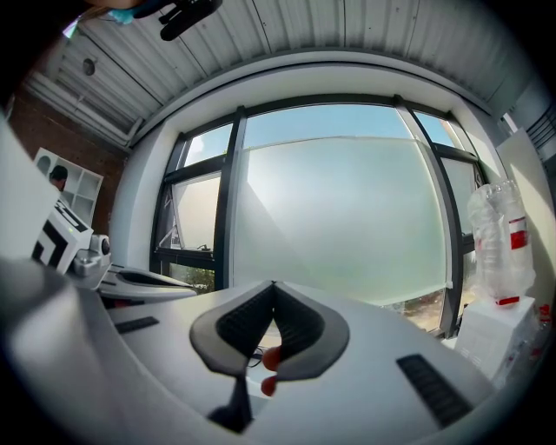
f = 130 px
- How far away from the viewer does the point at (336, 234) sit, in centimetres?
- around 75.5 cm
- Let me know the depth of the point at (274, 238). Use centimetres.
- around 84.5 cm
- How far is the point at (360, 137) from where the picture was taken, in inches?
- around 33.1 in
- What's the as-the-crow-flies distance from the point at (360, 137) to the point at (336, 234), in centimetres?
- around 79.6 cm
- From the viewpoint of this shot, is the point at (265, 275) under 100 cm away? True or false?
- true
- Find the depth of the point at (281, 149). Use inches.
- around 38.8 in
